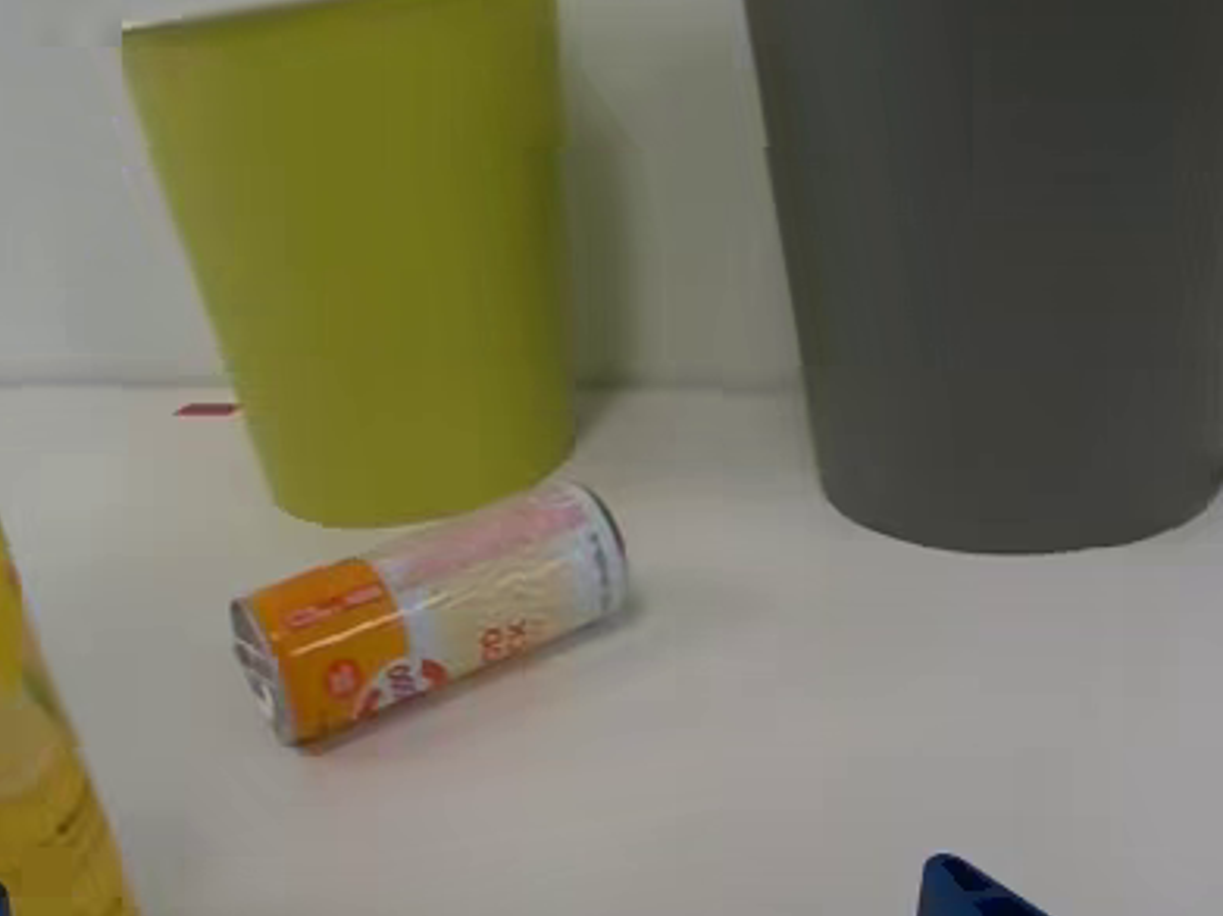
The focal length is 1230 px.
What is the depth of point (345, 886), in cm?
34.8
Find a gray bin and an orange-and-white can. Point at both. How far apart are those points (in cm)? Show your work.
Gray bin: pixel (1002, 182), depth: about 39.0 cm
Orange-and-white can: pixel (314, 654), depth: about 39.0 cm
Difference in the image plane: about 26.6 cm
Depth difference = 39.0 - 39.0 = 0.0 cm
Total distance = sqrt(difference in the image plane^2 + depth difference^2) = sqrt(26.6^2 + 0.0^2) = 26.6 cm
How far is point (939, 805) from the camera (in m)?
0.340
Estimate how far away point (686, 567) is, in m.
0.490
